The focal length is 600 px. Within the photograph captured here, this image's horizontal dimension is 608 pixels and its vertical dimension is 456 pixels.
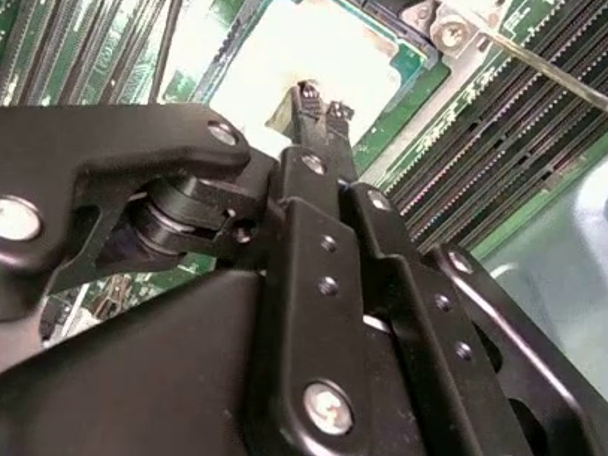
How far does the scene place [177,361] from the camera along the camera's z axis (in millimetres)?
71

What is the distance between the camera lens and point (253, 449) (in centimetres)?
6.6

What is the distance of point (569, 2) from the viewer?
0.159m

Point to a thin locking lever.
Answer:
(581, 96)

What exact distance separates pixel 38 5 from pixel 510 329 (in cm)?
13.9

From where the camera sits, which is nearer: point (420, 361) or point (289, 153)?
point (420, 361)

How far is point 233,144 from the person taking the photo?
12.1 centimetres

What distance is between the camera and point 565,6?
0.523 feet

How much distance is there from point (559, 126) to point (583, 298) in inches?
1.98

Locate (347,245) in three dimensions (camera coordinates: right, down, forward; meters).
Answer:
(0.007, 0.003, 0.105)

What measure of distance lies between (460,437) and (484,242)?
0.137m

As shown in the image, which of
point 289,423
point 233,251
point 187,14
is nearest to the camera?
point 289,423

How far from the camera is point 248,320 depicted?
0.084 m

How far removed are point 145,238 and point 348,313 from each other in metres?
0.047

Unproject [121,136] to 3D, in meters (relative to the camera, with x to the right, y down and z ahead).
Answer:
(-0.031, -0.016, 0.100)

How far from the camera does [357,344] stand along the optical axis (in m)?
0.083

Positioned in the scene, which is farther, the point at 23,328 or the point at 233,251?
the point at 233,251

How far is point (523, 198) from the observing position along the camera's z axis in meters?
0.195
